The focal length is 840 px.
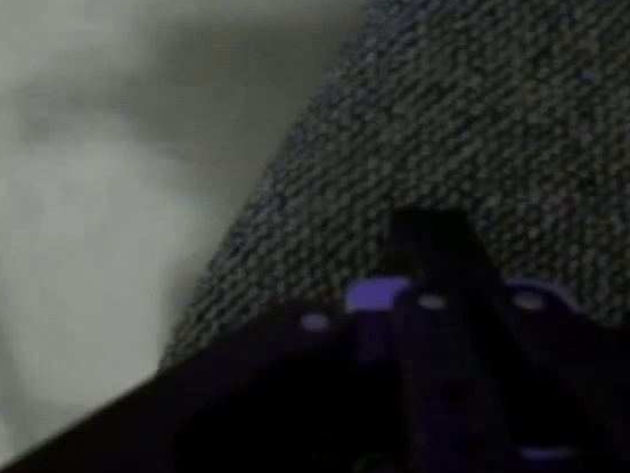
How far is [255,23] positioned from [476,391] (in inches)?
5.99

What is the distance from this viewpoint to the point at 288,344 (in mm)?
116

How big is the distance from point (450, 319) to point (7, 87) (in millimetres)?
157

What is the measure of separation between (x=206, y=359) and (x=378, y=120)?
7.4 cm

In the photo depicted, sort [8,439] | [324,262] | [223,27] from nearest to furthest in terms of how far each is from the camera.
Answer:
[324,262] < [8,439] < [223,27]

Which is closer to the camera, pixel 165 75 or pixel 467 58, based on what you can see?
pixel 467 58

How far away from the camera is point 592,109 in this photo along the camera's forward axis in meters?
0.167

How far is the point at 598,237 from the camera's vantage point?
0.160m

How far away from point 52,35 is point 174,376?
0.500ft

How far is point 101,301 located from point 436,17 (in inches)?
4.26

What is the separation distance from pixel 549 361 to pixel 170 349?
0.250 feet

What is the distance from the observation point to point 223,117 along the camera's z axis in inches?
8.70

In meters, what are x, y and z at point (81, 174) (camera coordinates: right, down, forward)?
(-0.062, -0.016, 0.220)

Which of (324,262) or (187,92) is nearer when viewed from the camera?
(324,262)

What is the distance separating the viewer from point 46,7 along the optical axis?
0.232 metres

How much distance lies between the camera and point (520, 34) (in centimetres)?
17.1

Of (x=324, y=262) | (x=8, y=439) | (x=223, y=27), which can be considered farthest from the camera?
(x=223, y=27)

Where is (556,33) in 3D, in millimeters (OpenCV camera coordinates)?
(50, -42, 171)

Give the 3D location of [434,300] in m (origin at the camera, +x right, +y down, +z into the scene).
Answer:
(0.018, 0.010, 0.129)

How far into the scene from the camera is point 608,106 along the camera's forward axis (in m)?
0.167

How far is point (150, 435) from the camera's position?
0.319 feet

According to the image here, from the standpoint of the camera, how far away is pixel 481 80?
16.9cm

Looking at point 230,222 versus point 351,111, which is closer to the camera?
point 351,111
